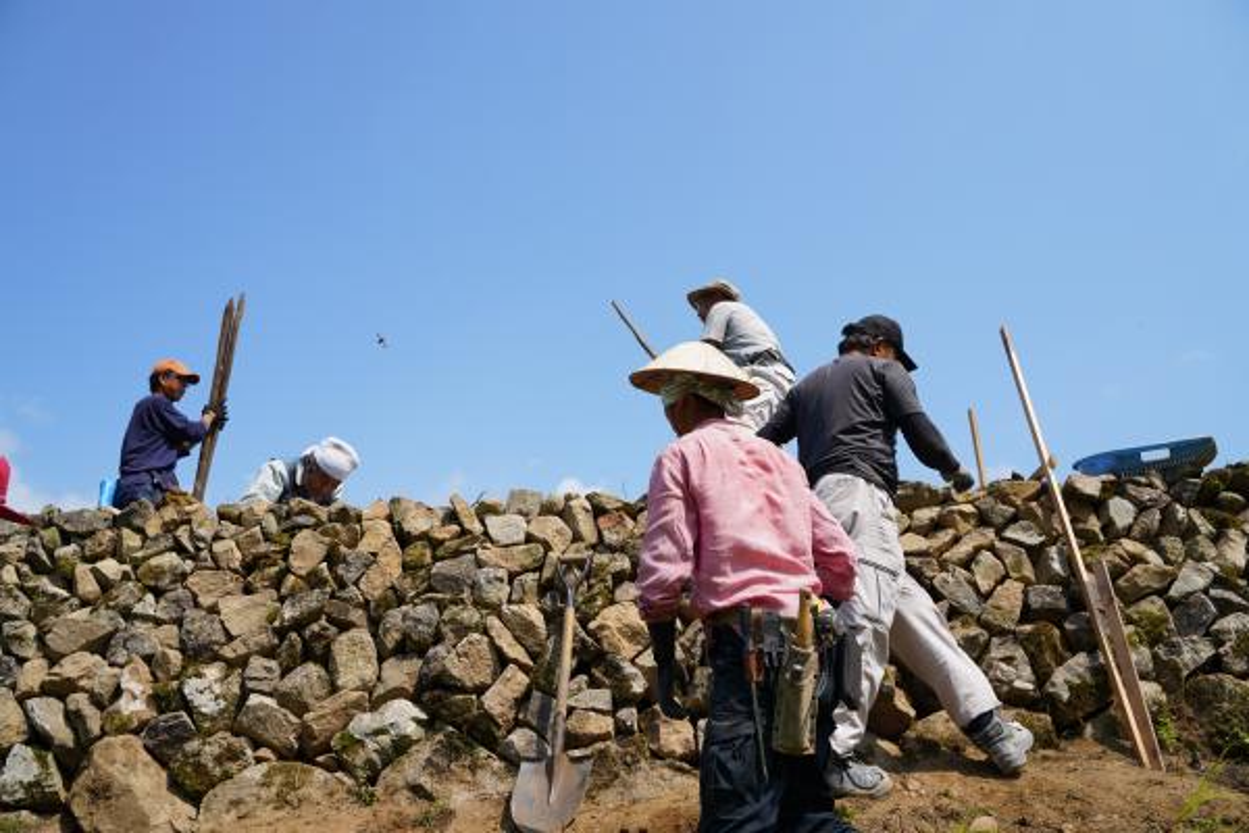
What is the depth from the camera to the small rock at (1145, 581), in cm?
559.4
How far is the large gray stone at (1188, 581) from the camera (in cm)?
557.4
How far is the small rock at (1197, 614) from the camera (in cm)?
541.8
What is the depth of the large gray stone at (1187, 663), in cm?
514.8
